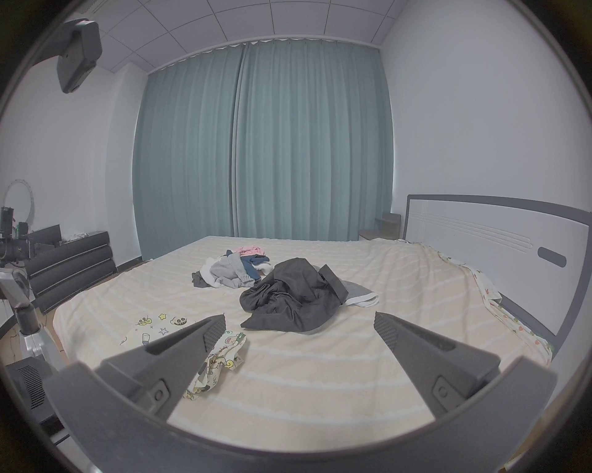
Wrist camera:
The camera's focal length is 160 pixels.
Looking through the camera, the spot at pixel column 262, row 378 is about twenty-seven centimetres away.
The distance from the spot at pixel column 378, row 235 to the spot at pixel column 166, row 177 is two hundred fifty-eight centimetres.
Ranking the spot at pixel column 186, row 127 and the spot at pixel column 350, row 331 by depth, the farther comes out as the spot at pixel column 186, row 127.
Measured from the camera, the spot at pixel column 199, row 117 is one hundred forty centimetres away.
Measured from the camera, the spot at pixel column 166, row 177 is one hundred fifty-seven centimetres away.
